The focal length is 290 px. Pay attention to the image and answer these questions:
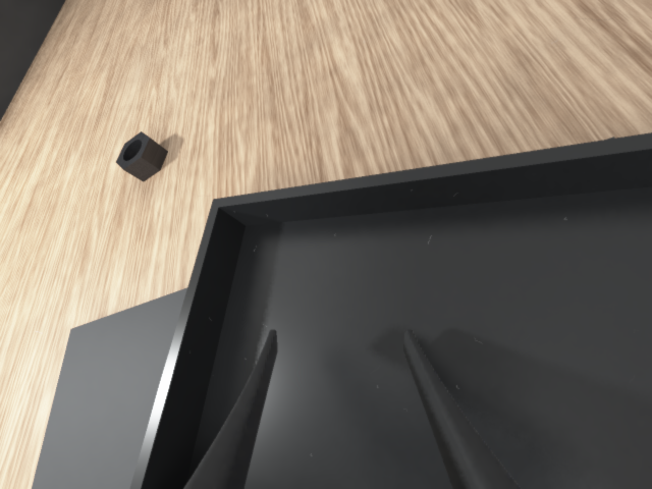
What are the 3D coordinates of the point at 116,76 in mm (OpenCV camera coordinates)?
(-307, -246, 427)

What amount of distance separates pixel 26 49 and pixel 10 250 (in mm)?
684

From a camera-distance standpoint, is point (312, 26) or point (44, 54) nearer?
point (312, 26)

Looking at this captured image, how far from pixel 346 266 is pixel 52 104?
649mm

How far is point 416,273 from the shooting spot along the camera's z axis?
141 millimetres

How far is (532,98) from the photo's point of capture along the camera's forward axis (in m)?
0.156

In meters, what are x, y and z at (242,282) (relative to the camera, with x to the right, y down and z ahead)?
(-0.052, 0.024, 0.181)

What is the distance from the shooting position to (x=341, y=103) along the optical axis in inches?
8.42

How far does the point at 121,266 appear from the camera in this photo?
24.6cm

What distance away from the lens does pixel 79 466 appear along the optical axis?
18.2 centimetres

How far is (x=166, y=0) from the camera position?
46.9cm

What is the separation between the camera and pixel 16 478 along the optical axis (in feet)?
0.662

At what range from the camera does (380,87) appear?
204mm

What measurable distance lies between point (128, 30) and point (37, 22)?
1.704ft

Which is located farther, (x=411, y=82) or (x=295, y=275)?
(x=411, y=82)

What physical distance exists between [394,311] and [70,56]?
805 millimetres

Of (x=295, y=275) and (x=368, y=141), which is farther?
(x=368, y=141)
